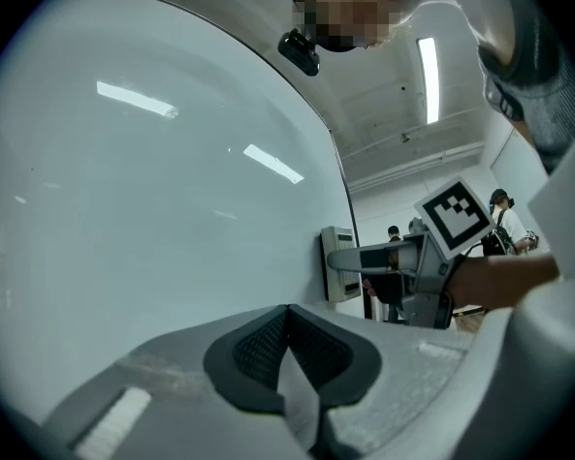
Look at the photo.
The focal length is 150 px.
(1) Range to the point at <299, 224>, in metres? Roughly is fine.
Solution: 0.23 metres
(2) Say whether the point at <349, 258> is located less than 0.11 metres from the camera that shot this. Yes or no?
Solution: No
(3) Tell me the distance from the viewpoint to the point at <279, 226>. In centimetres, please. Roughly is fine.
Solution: 19 centimetres
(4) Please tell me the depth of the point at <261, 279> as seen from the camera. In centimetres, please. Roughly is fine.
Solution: 15 centimetres
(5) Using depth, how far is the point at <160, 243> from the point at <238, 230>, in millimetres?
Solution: 73 millimetres
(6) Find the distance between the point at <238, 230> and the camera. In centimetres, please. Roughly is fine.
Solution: 15 centimetres
